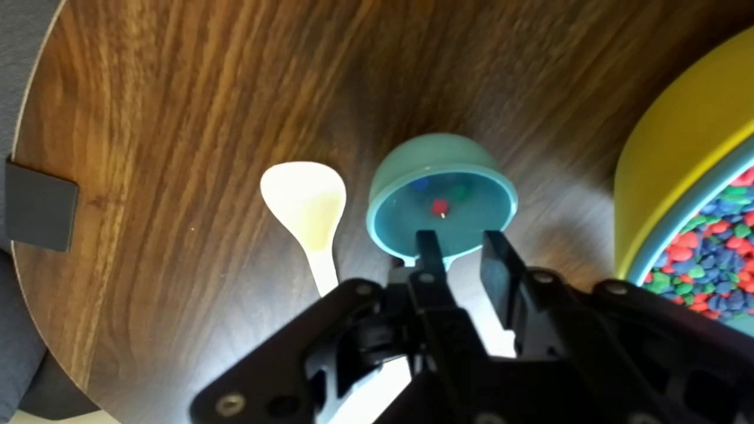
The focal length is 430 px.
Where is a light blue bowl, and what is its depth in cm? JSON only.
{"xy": [443, 158], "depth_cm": 16.0}
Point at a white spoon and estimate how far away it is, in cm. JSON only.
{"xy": [302, 186], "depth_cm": 19.5}
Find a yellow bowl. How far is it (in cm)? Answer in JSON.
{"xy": [687, 153], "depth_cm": 13.6}
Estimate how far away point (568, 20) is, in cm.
16.1
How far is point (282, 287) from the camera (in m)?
0.255
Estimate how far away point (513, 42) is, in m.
0.165
